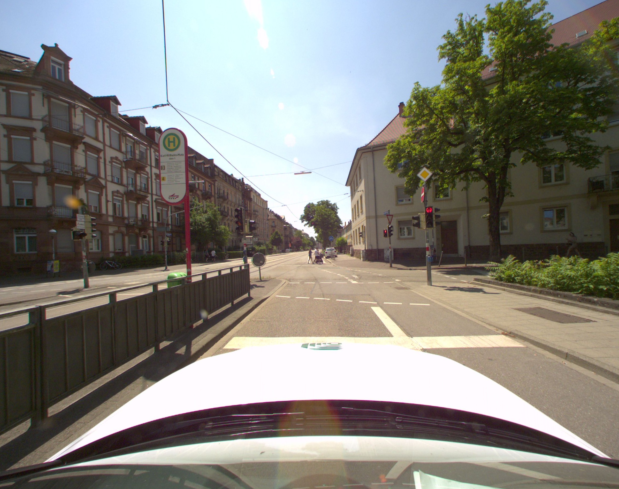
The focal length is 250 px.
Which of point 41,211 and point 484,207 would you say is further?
point 41,211

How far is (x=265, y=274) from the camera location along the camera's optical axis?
1492cm

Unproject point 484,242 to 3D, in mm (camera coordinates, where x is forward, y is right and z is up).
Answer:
(18706, 13478, 103)

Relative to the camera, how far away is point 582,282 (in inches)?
224

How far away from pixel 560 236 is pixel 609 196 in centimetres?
317

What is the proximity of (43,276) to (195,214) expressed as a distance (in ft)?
63.0

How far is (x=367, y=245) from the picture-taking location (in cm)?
2310

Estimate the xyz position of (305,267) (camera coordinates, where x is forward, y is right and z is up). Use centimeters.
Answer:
(2042, -28, -185)

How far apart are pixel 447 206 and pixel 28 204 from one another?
34524 millimetres

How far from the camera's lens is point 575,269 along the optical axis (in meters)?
5.81

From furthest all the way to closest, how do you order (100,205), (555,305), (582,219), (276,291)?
(100,205), (582,219), (276,291), (555,305)

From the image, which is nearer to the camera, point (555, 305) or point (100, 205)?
point (555, 305)

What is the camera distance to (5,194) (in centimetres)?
2087

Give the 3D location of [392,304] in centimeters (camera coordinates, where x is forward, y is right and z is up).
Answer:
(671, 228, -161)

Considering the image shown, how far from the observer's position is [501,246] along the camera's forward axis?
711 inches

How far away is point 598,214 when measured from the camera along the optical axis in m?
14.9

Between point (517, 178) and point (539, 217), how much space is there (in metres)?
3.08

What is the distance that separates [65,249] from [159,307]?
27022 millimetres

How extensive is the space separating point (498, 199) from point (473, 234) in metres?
4.42

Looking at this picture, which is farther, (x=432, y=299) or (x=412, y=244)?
(x=412, y=244)

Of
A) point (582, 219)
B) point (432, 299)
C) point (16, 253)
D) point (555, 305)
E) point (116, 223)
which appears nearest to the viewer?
point (555, 305)

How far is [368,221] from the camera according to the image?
23.0 m

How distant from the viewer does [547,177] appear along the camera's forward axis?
16.8 m
